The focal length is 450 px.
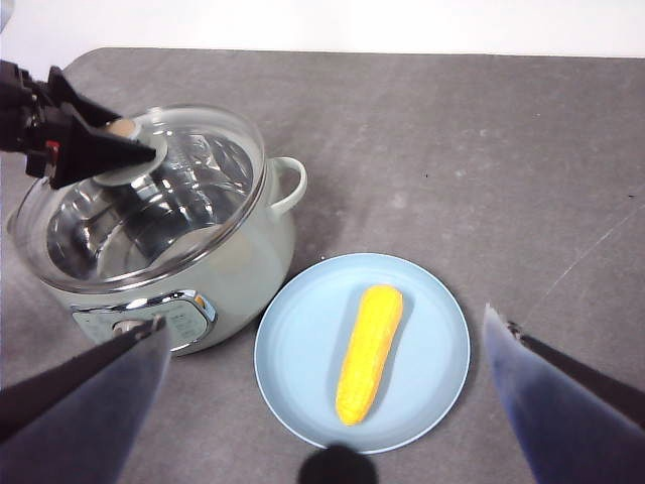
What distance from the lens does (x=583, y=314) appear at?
42.8cm

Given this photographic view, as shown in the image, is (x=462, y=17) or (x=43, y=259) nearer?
(x=43, y=259)

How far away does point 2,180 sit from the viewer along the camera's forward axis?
2.342 feet

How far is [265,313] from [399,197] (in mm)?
225

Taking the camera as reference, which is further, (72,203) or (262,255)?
(72,203)

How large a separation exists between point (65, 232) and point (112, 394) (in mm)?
419

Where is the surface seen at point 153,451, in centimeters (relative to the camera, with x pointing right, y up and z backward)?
(-15.9, -18.9, -41.1)

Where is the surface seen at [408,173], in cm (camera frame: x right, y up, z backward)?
(10.1, 8.6, -58.5)

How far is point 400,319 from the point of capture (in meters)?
0.450

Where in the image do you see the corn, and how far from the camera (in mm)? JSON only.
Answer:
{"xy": [370, 352], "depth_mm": 398}

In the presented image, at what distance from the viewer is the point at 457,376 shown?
15.59 inches

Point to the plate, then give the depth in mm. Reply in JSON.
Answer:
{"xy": [301, 373], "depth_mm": 431}

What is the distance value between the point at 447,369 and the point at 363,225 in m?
0.201

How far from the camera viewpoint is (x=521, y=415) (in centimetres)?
11.2

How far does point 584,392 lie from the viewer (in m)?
0.091

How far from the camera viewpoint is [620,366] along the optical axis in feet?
1.290

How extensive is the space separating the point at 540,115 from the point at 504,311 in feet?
1.021

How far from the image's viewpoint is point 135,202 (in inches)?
20.38

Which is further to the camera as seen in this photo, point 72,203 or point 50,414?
point 72,203
